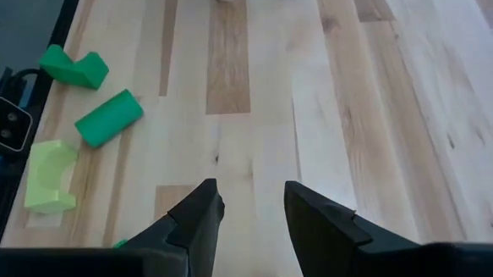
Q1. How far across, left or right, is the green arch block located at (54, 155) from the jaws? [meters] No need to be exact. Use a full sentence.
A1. Lining my fingers up with the green arch block located at (54, 155) takes a sideways move of 0.17 m left.

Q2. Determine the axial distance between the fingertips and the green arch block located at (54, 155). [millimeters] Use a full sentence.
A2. The approach depth from the fingertips to the green arch block located at (54, 155) is about 136 mm.

